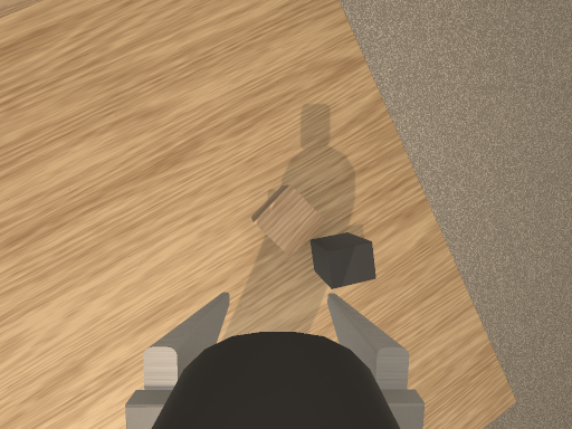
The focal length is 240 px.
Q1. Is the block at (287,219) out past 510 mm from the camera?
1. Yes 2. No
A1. 2

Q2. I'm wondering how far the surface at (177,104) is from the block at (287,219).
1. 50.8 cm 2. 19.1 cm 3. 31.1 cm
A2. 2

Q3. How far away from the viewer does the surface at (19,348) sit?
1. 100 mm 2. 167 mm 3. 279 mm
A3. 3

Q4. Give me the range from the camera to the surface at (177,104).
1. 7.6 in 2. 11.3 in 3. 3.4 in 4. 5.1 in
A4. 2

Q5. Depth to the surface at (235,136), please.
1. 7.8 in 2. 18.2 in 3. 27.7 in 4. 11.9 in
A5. 4

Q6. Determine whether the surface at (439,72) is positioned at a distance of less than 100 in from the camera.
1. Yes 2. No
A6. 1

